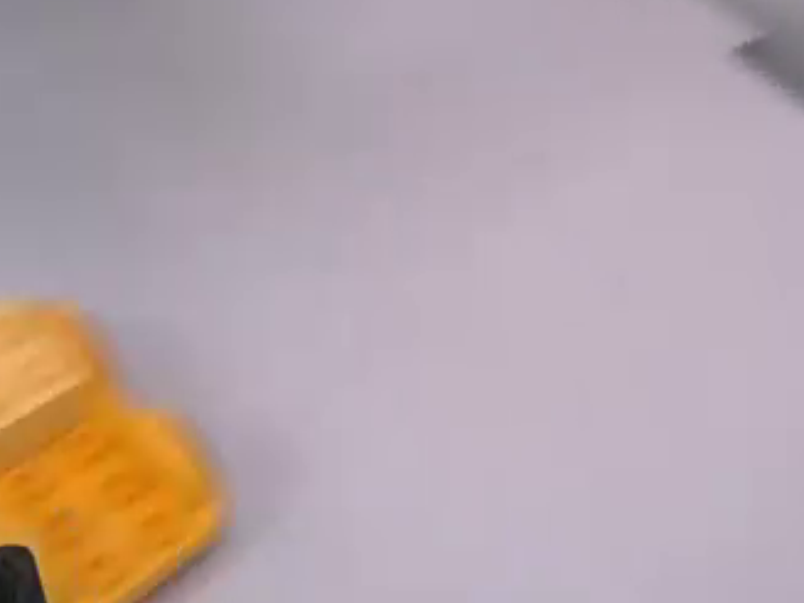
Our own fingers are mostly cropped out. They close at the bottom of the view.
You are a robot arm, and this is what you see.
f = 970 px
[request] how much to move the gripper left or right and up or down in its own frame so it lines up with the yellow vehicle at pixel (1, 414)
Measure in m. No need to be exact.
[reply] 0.13 to the left; 0.07 down
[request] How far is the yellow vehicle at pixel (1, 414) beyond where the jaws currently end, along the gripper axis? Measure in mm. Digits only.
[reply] 125
